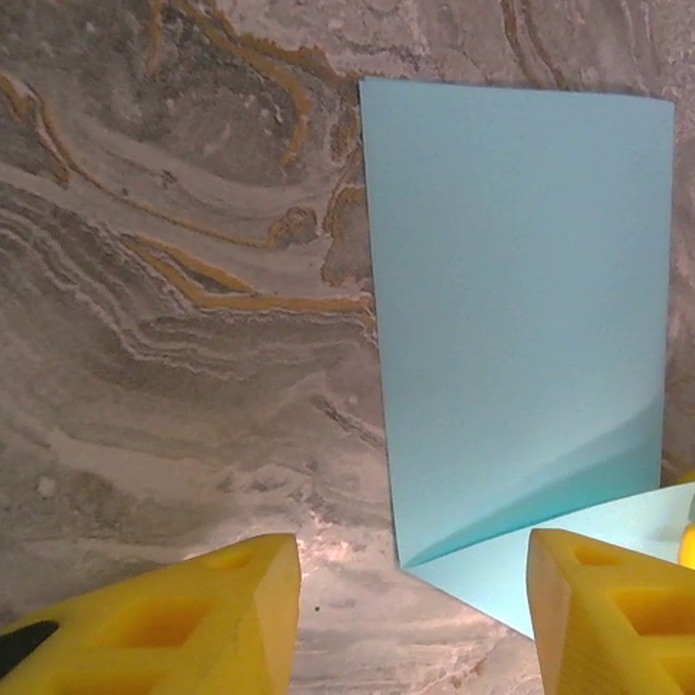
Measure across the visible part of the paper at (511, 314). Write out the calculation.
Physical size ≈ 13.2 cm
Edge pixels: (503, 619), (517, 90)
Size in the image = √((517 − 503)² + (619 − 90)²) = 529 px
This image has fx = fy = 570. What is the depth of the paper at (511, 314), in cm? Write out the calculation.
Depth = focal length × physical size ÷ size in the image = 570 × 13.2 ÷ 529 = 14.2 cm
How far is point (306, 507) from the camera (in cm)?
11.2
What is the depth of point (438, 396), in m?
0.13
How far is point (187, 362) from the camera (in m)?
0.09
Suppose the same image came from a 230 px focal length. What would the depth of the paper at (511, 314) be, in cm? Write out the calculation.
Depth = focal length × physical size ÷ size in the image = 230 × 13.2 ÷ 529 = 5.7 cm
